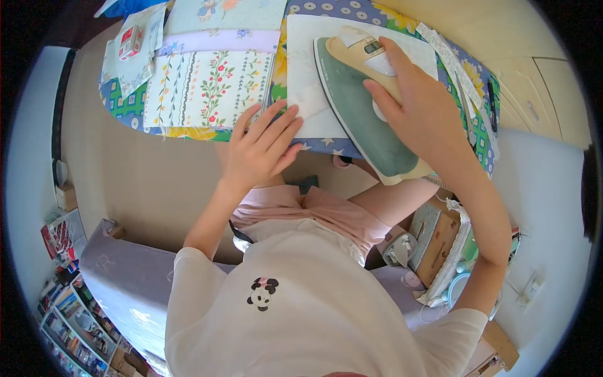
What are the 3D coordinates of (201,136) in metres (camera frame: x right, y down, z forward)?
(-0.147, -0.084, 0.250)

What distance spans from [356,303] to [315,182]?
21.87 inches

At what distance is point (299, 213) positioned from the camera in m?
0.477

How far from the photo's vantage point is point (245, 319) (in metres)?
0.188

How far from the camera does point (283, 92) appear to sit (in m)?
0.246

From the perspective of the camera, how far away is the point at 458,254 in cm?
51.4

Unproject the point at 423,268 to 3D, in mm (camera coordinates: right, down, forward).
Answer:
(582, 361, 736)

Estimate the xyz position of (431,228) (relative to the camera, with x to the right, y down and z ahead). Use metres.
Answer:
(0.600, 0.163, 0.733)

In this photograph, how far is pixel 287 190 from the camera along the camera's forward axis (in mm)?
539

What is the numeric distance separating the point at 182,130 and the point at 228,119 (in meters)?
0.077

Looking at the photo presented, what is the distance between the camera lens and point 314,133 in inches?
10.55

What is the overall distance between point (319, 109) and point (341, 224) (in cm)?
30.1

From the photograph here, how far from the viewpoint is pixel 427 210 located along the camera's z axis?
0.771 m

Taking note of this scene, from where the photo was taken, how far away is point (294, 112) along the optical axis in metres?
0.248

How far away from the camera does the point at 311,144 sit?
27.4 centimetres
